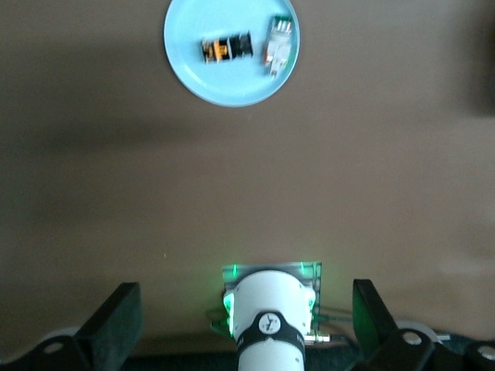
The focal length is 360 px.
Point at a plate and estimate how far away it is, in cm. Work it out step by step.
Location: (228, 0)
Endpoints: (164, 36), (299, 36)
Apparent size = 299 - 164 = 135 px
Physical size ≈ 18.6 cm
Distance = focal length * physical size / apparent size = 360 * 18.6 / 135 = 49.6 cm
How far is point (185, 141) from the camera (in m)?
0.58
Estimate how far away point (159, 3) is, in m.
0.48
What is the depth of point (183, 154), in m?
0.59
